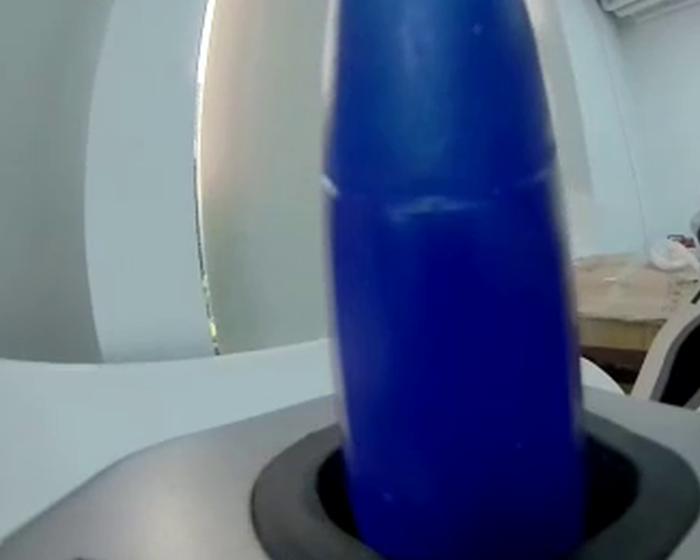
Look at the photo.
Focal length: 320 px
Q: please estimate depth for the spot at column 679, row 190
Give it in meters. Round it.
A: 1.75
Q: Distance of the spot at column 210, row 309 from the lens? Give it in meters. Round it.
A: 0.77
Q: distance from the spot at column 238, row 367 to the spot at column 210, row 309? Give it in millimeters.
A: 264
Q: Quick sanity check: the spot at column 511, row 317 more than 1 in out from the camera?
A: yes
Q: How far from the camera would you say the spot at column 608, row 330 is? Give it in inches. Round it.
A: 15
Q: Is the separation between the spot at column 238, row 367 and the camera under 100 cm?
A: yes
